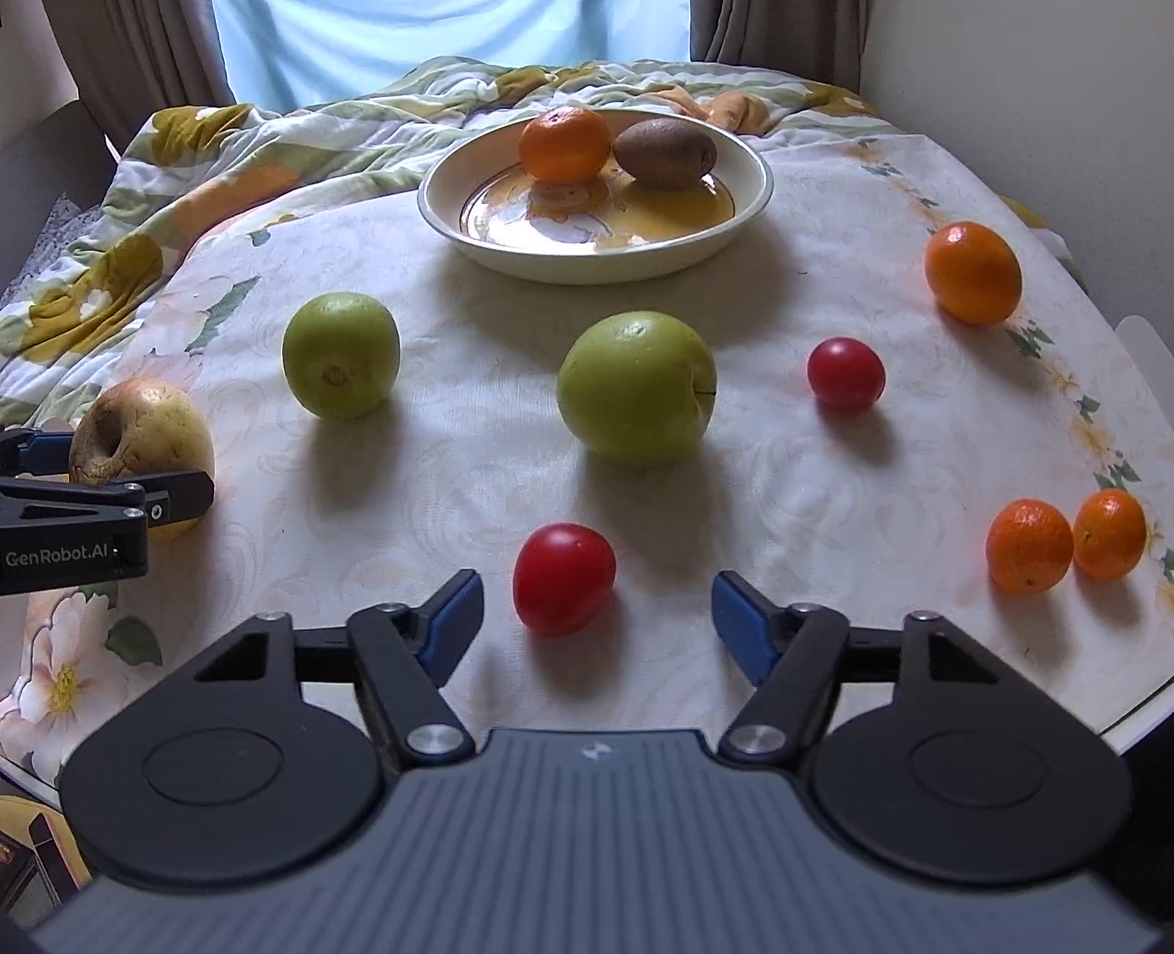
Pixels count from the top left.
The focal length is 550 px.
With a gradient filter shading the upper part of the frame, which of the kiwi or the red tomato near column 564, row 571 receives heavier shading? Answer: the kiwi
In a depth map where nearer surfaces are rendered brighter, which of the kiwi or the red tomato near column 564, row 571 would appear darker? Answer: the kiwi
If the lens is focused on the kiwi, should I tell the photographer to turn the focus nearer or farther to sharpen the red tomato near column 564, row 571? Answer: nearer
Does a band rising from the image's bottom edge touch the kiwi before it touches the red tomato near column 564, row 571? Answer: no
